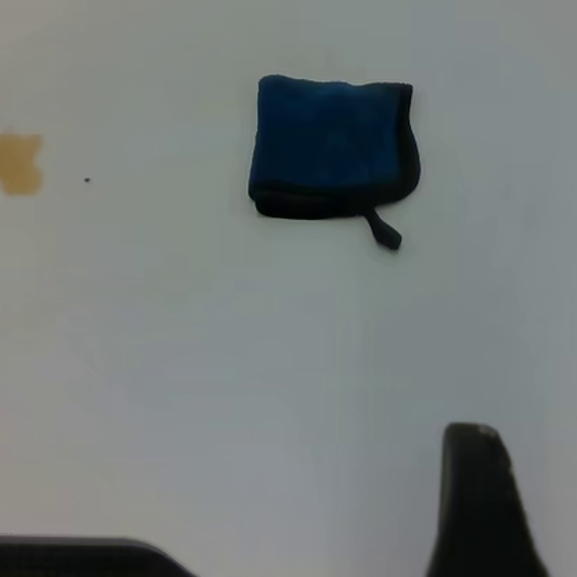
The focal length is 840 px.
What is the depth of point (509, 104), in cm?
62.3
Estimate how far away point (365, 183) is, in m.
0.569
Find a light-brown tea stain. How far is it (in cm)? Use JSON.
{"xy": [13, 163], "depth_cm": 59.8}
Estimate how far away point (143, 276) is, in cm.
54.7
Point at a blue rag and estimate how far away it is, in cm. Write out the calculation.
Pixel: (330, 145)
Opposite edges: (254, 151), (419, 169)
Span in pixels = sqrt((419 - 254)^2 + (169 - 151)^2) = 166 px
Actual span: about 11.5 cm
Depth = focal length * actual span / span in pixels = 840 * 11.5 / 166 = 58.2 cm
